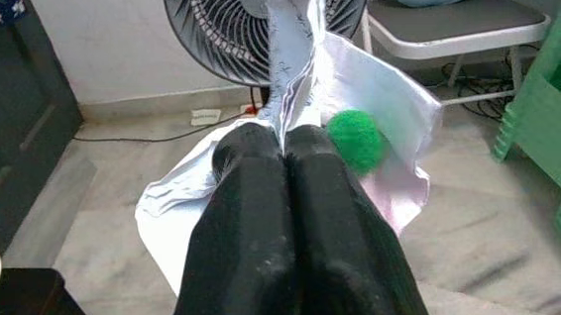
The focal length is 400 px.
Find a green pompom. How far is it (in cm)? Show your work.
Position in the image: (353, 132)
Endpoints: (342, 112), (374, 168)
Size in the image = √((374 − 342)² + (168 − 112)²) = 64 px
True size ≈ 1.9 cm
Depth = focal length × true size / size in the image = 400 × 1.9 / 64 = 11.9 cm
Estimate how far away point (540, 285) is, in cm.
82.0
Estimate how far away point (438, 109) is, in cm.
10.2
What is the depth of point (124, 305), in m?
0.913
